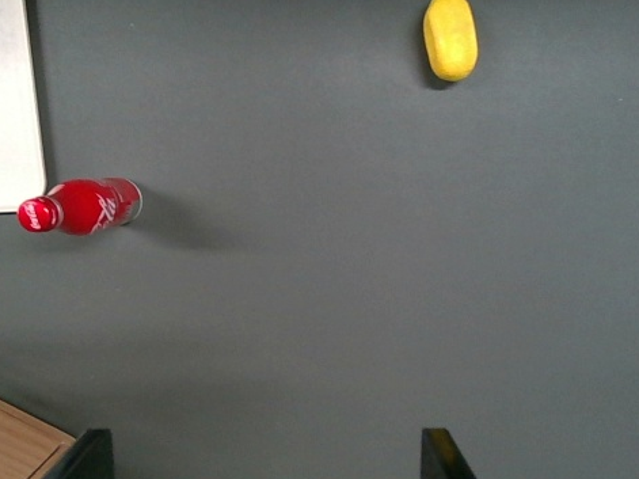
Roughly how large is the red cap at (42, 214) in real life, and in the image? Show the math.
Physical span: about 3.2 cm
Edges: (18, 214), (61, 214)
Span in the image = 61 - 18 = 43 px
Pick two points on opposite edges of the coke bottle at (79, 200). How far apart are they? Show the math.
Physical span: about 5.0 cm
Edges: (78, 179), (81, 235)
Span in the image = sqrt((81 - 78)^2 + (235 - 179)^2) = 56 px
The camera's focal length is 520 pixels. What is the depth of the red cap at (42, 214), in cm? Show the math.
Distance from the camera = focal length * physical span / span in the image = 520 * 3.2 / 43 = 38.7 cm
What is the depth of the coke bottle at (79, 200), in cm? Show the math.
Distance from the camera = focal length * physical span / span in the image = 520 * 5.0 / 56 = 46.4 cm
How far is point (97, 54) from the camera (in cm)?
55.7
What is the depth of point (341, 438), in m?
0.624
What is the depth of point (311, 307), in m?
0.598
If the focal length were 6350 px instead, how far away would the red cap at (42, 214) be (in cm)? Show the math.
Distance from the camera = focal length * physical span / span in the image = 6350 * 3.2 / 43 = 472.6 cm
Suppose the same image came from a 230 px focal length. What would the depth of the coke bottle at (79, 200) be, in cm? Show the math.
Distance from the camera = focal length * physical span / span in the image = 230 * 5.0 / 56 = 20.5 cm
